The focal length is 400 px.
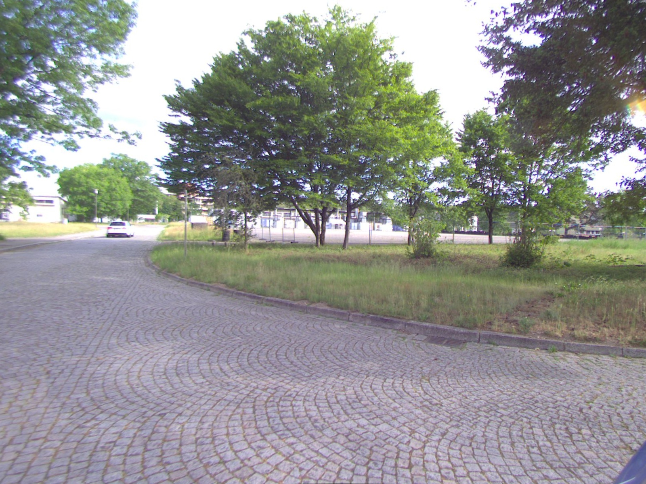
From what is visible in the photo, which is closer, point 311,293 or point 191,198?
point 311,293

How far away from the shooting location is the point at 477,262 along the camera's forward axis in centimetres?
1421

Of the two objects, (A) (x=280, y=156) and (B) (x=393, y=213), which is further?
(B) (x=393, y=213)

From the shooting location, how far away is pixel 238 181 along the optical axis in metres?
17.3

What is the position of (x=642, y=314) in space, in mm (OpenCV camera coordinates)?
(4929, 1077, 5985)

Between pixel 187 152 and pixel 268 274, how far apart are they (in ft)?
43.5

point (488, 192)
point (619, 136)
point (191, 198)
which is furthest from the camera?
point (488, 192)

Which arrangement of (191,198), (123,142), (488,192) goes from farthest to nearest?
1. (488,192)
2. (123,142)
3. (191,198)

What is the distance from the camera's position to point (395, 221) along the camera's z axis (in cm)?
2143

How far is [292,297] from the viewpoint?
317 inches

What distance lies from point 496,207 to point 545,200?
128 inches

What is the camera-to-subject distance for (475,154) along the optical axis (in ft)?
87.8

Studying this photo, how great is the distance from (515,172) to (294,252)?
17408 millimetres

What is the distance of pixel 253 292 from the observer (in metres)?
8.72

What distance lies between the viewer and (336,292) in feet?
26.6

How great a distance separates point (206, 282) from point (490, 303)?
662cm

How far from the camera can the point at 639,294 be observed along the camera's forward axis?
6.96 metres

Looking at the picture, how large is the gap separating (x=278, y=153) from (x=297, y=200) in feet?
7.15

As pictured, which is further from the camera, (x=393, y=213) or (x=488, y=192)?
(x=488, y=192)

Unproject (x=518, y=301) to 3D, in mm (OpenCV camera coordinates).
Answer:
(3562, 1050, 7176)

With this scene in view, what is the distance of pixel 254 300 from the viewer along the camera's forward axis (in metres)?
8.44

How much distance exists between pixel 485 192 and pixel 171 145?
20.1 metres

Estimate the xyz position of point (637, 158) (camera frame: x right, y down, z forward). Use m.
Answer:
(10.00, -2.57, 12.29)
